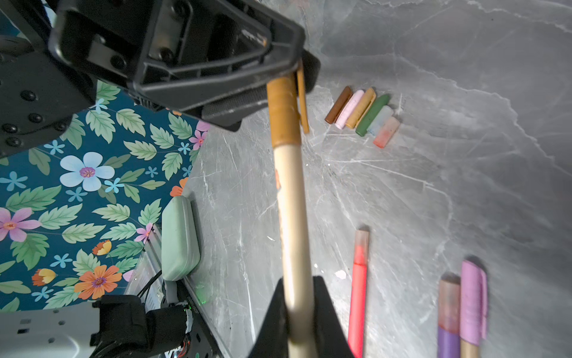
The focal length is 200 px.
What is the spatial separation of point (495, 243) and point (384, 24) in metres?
0.304

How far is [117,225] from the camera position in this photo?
0.534 meters

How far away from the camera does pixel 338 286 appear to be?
9.61 inches

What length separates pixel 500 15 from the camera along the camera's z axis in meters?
0.222

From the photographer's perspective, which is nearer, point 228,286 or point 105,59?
point 105,59

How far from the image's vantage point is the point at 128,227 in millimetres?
553

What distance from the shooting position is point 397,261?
21.6 cm

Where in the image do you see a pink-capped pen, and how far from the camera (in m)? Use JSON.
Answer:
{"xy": [471, 297], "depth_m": 0.169}

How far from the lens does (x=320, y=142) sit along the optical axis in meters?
0.318

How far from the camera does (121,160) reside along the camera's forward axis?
50.6cm

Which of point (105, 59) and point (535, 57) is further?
point (535, 57)

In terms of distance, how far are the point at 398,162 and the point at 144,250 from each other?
2.297ft

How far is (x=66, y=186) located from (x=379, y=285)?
66.0 cm

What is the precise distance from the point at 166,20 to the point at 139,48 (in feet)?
0.075

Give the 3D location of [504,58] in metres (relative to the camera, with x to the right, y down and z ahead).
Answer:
(0.214, -0.112, 0.209)

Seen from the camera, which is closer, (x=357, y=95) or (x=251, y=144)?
(x=357, y=95)

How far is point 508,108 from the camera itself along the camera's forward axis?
196 mm

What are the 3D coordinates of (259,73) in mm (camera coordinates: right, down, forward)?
(-17, -39, 85)
